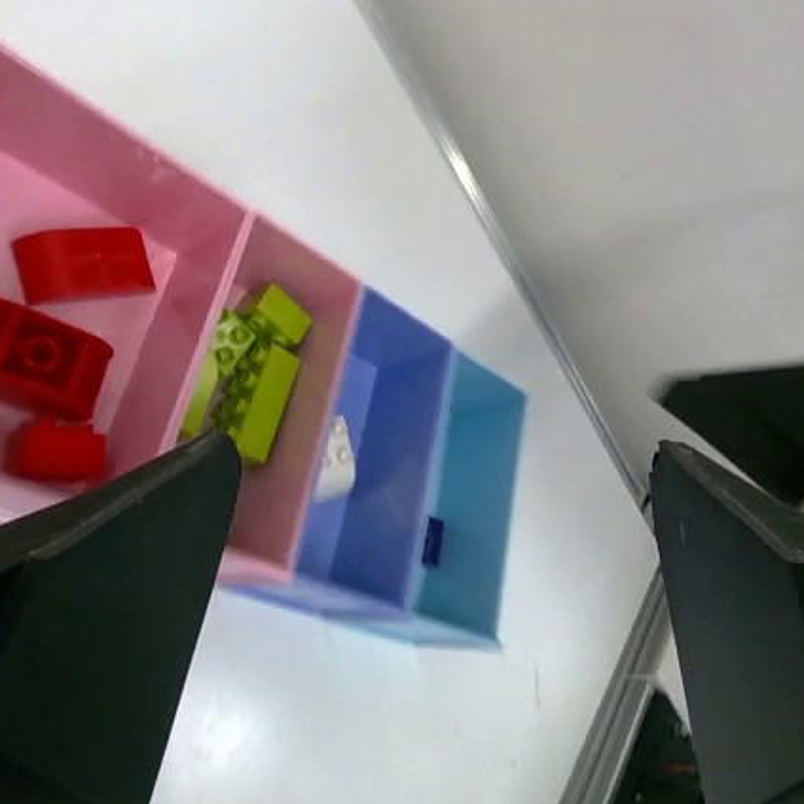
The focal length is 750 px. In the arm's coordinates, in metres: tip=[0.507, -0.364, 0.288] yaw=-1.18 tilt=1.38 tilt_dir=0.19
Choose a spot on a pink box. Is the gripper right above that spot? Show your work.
Pink box: pixel (44, 162)
Spot straight below the gripper: (8, 574)
Gap right in the picture ≈ -0.035 m, ignoring height (the point only appears right of the landing spot because of the viewpoint)
Gap up in the picture ≈ 0.184 m
Picture right, in the arm's axes = (cos(yaw), sin(yaw)) = (cos(-1.18), sin(-1.18)) = (0.381, -0.925)
Picture up, in the arm's axes = (-sin(yaw), cos(yaw)) = (0.925, 0.381)
Move = gap right * picture right + gap up * picture up = -0.035 * (0.381, -0.925) + 0.184 * (0.925, 0.381) = (0.157, 0.102) m
Target = tip + move = (0.507, -0.364) + (0.157, 0.102) = (0.664, -0.262) m
Distance to move = sqrt(0.157^2 + 0.102^2) = 0.187 m
Lined up (within 0.02 m)? 0.187 >= 0.02, so no
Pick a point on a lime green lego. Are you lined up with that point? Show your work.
Lime green lego: pixel (251, 404)
Spot straight below the gripper: (8, 574)
Gap right in the picture ≈ 0.082 m
Gap up in the picture ≈ 0.092 m
Picture right, in the arm's axes = (cos(yaw), sin(yaw)) = (cos(-1.18), sin(-1.18)) = (0.381, -0.925)
Picture up, in the arm's axes = (-sin(yaw), cos(yaw)) = (0.925, 0.381)
Move = gap right * picture right + gap up * picture up = 0.082 * (0.381, -0.925) + 0.092 * (0.925, 0.381) = (0.116, -0.041) m
Target = tip + move = (0.507, -0.364) + (0.116, -0.041) = (0.623, -0.405) m
Distance to move = sqrt(0.116^2 + (-0.041)^2) = 0.123 m
Lined up (within 0.02 m)? 0.123 >= 0.02, so no
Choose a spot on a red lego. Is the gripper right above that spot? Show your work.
Red lego: pixel (12, 351)
Spot straight below the gripper: (8, 574)
Gap right in the picture ≈ -0.030 m
Gap up in the picture ≈ 0.080 m
Picture right, in the arm's axes = (cos(yaw), sin(yaw)) = (cos(-1.18), sin(-1.18)) = (0.381, -0.925)
Picture up, in the arm's axes = (-sin(yaw), cos(yaw)) = (0.925, 0.381)
Move = gap right * picture right + gap up * picture up = -0.030 * (0.381, -0.925) + 0.080 * (0.925, 0.381) = (0.063, 0.058) m
Target = tip + move = (0.507, -0.364) + (0.063, 0.058) = (0.570, -0.306) m
Distance to move = sqrt(0.063^2 + 0.058^2) = 0.086 m
Lined up (within 0.02 m)? 0.086 >= 0.02, so no
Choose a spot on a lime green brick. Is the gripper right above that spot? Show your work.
Lime green brick: pixel (234, 336)
Spot straight below the gripper: (8, 574)
Gap right in the picture ≈ 0.071 m
Gap up in the picture ≈ 0.128 m
Picture right, in the arm's axes = (cos(yaw), sin(yaw)) = (cos(-1.18), sin(-1.18)) = (0.381, -0.925)
Picture up, in the arm's axes = (-sin(yaw), cos(yaw)) = (0.925, 0.381)
Move = gap right * picture right + gap up * picture up = 0.071 * (0.381, -0.925) + 0.128 * (0.925, 0.381) = (0.145, -0.017) m
Target = tip + move = (0.507, -0.364) + (0.145, -0.017) = (0.652, -0.381) m
Distance to move = sqrt(0.145^2 + (-0.017)^2) = 0.146 m
Lined up (within 0.02 m)? 0.146 >= 0.02, so no
